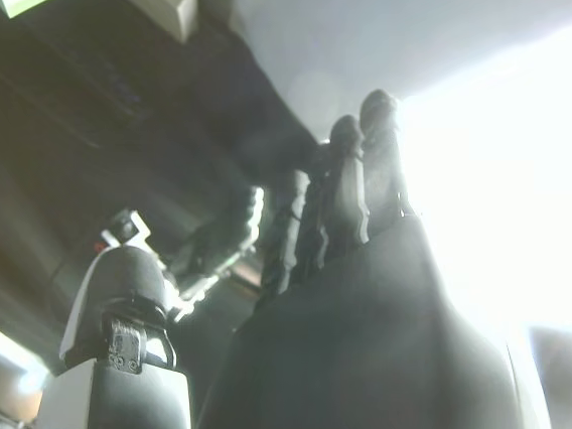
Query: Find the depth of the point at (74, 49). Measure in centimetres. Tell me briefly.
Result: About 50.5 cm from the camera.
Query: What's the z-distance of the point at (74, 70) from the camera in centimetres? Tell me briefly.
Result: 51.0 cm or so.
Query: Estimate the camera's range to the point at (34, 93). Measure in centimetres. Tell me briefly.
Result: About 51.2 cm.
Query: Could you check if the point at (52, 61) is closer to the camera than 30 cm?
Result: no
